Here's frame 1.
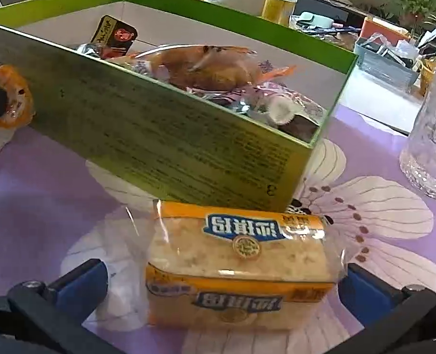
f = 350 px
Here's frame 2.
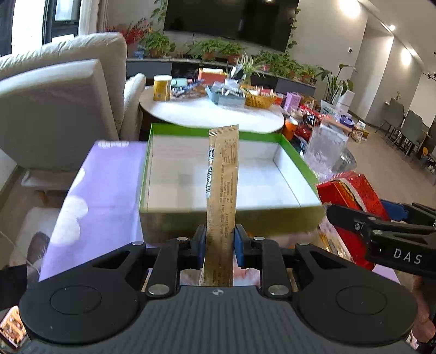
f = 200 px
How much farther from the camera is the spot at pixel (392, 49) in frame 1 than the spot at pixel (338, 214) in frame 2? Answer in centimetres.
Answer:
64.0 centimeters
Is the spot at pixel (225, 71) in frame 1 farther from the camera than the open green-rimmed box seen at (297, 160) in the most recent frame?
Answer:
no
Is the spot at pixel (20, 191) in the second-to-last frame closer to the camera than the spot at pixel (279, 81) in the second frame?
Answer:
yes
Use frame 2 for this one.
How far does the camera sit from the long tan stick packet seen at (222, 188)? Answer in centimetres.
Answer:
13.2 centimeters
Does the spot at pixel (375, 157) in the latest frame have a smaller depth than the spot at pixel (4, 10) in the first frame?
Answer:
no
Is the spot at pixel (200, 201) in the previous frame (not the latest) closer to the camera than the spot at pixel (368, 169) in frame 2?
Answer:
yes
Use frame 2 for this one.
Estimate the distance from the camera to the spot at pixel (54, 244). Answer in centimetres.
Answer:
20.3 centimeters
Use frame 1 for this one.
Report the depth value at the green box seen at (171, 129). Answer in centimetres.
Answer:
17.1 centimeters
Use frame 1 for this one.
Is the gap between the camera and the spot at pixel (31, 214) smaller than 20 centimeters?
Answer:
yes
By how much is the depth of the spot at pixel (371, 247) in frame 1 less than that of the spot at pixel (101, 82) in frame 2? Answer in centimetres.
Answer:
20.6 centimeters
